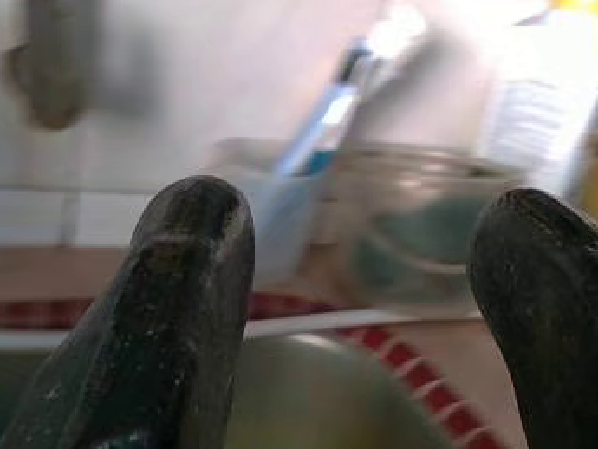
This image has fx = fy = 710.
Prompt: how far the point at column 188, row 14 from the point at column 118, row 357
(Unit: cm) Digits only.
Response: 36.9

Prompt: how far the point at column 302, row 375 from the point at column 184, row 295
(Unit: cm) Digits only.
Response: 36.0

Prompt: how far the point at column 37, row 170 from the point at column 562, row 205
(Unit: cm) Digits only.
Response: 36.8

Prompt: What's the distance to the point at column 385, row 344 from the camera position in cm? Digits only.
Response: 41.5

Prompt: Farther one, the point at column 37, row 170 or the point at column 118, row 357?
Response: point at column 37, row 170

